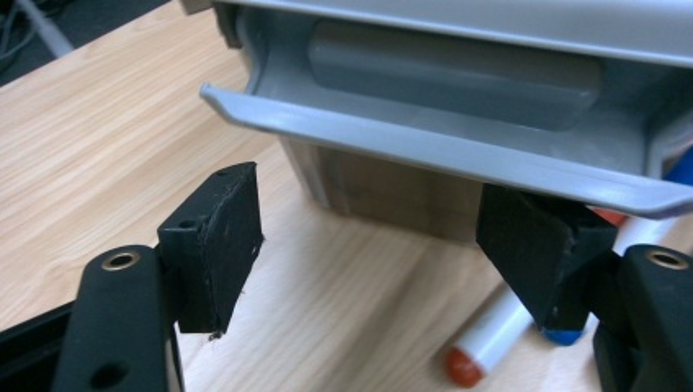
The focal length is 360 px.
Which is at a greater distance from the camera, point [581, 146] or point [38, 100]?
A: point [38, 100]
B: point [581, 146]

A

Which is at a greater distance from the camera, point [304, 87] or point [210, 276]?
A: point [210, 276]
B: point [304, 87]

B

Which is at a greater distance from the camera, point [299, 120] or point [10, 209]?
A: point [299, 120]
B: point [10, 209]

B

From this vantage point, how far off is point [80, 82]?
A: 24.7 centimeters
B: 5.7 centimeters
C: 51.6 centimeters
D: 11.8 centimeters

A

Judging from the image, how far is point [80, 82] from point [299, 120]?
A: 25.2 centimeters
B: 37.3 centimeters

A

Distance between point [38, 100] and point [581, 146] please
A: 31.1 centimeters
B: 59.4 centimeters

A

